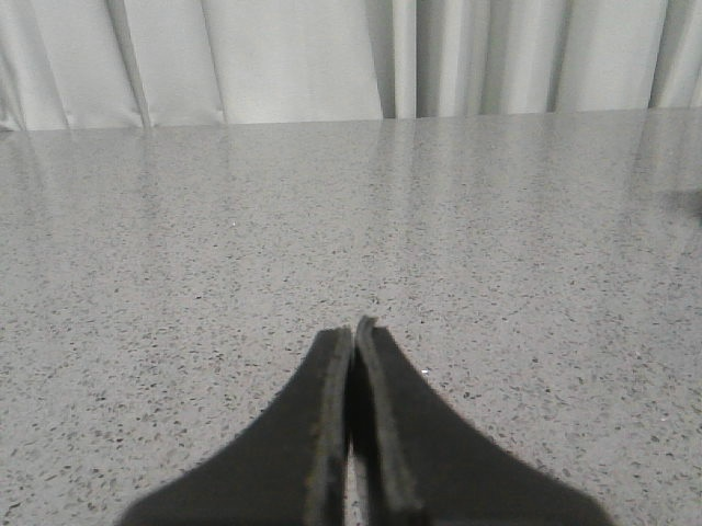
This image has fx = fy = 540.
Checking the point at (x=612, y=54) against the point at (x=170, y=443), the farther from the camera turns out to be the point at (x=612, y=54).
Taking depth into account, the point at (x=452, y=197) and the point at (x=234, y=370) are 25 cm apart.
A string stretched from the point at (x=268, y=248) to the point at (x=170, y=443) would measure 17 cm.
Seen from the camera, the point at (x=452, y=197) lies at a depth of 43 cm.
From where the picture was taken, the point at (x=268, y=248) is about 35 cm away.
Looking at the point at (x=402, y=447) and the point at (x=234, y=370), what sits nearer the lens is the point at (x=402, y=447).
